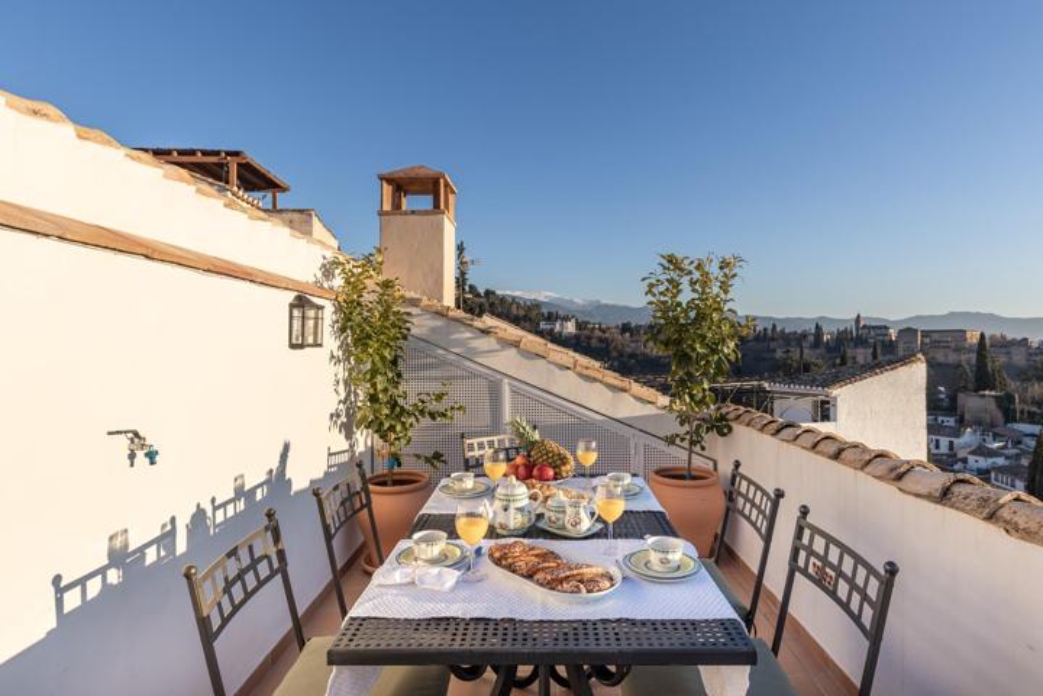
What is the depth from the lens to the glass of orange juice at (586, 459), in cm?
329.3
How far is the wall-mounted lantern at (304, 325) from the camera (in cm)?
369.9
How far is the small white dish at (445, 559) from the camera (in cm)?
213.5
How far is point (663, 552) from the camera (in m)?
2.07
